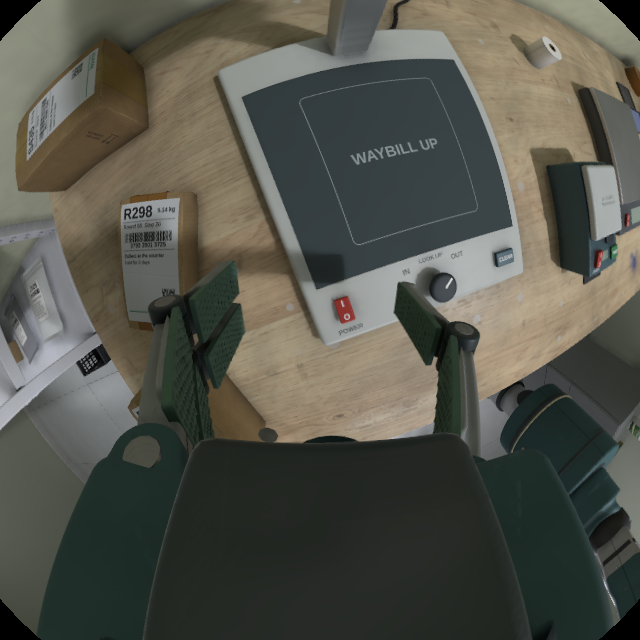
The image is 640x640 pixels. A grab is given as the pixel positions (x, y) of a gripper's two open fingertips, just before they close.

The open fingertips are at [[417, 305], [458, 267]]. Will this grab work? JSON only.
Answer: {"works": true}

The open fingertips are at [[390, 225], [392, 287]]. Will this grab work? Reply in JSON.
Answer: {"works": false, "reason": "misses"}

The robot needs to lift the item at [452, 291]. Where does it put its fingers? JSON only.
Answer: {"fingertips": [[426, 306], [447, 262]]}

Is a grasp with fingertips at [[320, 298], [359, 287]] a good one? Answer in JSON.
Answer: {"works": false, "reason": "slips"}

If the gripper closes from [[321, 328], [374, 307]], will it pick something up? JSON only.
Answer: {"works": true}

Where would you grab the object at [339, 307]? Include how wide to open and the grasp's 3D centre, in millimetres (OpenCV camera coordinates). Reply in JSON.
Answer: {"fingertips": [[328, 316], [360, 300]], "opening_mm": 37, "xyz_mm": [25, -12, 260]}

